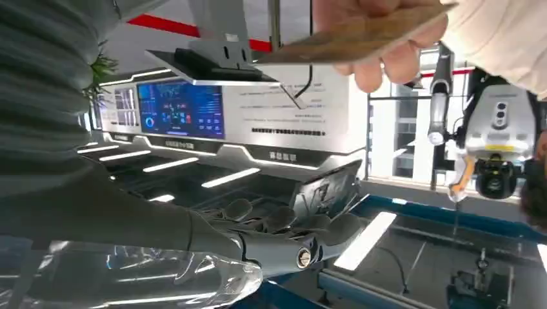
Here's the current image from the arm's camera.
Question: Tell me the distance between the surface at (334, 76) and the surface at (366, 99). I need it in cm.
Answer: That's roughly 93.9 centimetres.

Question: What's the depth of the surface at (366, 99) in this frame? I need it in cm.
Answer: Looks like 562.2 centimetres.

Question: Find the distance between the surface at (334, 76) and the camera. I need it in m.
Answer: That's 5.143 metres.

